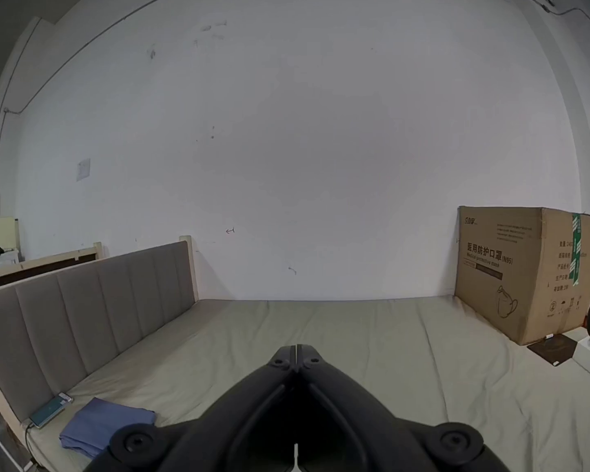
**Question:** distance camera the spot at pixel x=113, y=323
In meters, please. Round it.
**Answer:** 0.63 m

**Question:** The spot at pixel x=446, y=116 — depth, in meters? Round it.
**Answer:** 1.01 m

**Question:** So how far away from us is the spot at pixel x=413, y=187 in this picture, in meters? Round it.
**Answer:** 1.09 m

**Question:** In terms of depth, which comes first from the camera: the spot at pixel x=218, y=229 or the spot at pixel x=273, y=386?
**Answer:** the spot at pixel x=273, y=386

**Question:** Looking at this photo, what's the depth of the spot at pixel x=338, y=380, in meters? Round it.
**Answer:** 0.07 m

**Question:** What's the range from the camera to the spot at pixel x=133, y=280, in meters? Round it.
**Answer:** 0.77 m

